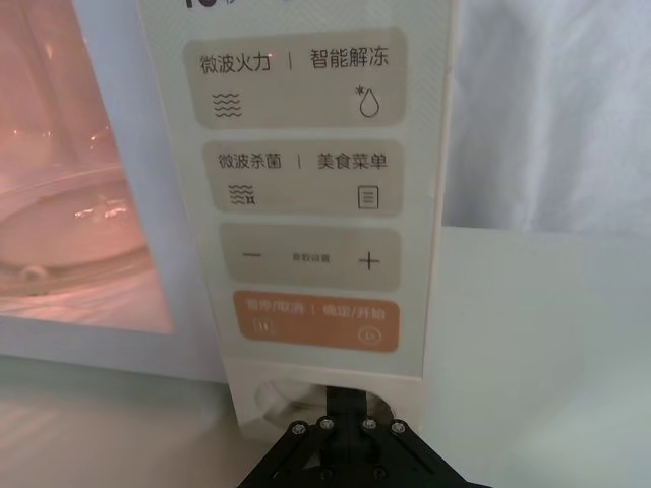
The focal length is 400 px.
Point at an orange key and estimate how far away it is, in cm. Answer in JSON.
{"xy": [315, 319], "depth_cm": 14.3}
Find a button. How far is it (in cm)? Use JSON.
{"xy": [291, 399], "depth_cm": 16.8}
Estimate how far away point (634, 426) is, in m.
0.197
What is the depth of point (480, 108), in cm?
40.5
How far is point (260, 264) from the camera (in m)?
0.136
